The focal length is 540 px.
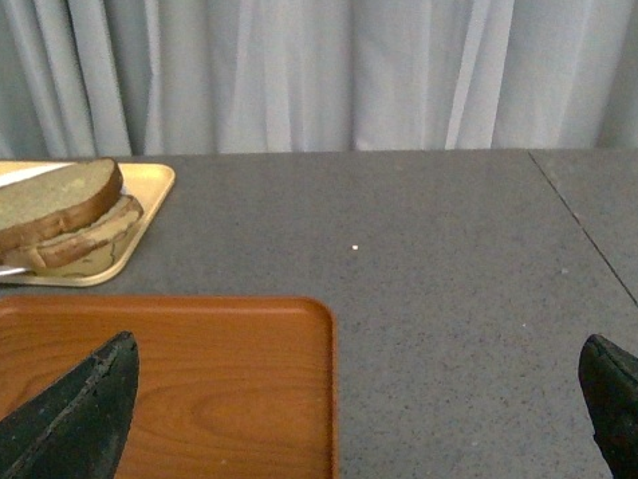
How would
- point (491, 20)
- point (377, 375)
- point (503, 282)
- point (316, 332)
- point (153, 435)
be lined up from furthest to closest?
point (491, 20)
point (503, 282)
point (316, 332)
point (377, 375)
point (153, 435)

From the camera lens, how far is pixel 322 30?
0.64m

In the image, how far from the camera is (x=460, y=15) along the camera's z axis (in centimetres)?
59.7

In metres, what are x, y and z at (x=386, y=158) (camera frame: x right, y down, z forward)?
(0.089, -0.106, 0.705)

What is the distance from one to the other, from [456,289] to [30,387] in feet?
1.17

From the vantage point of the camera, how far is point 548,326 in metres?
0.44

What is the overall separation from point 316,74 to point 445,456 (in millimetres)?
482

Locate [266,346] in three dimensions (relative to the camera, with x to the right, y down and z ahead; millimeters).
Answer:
(-42, 85, 426)

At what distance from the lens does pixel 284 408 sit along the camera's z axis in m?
0.38

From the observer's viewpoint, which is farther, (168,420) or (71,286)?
(71,286)

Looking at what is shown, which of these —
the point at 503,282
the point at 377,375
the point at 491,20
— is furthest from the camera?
the point at 491,20

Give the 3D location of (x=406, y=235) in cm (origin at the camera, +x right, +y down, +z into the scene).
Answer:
(9.1, -0.4, 55.3)

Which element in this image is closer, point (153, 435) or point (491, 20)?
point (153, 435)

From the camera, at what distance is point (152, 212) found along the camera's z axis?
58.5 centimetres

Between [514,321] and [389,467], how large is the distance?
0.585ft

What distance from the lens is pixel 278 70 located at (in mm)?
641

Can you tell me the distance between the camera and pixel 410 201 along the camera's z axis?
0.61 m

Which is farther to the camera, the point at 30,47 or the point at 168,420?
the point at 30,47

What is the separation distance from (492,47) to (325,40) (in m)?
0.20

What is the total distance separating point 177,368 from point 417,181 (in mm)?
374

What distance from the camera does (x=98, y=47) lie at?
62.7 cm

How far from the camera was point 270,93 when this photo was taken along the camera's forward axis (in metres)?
0.66

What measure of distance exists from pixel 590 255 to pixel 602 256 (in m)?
0.01
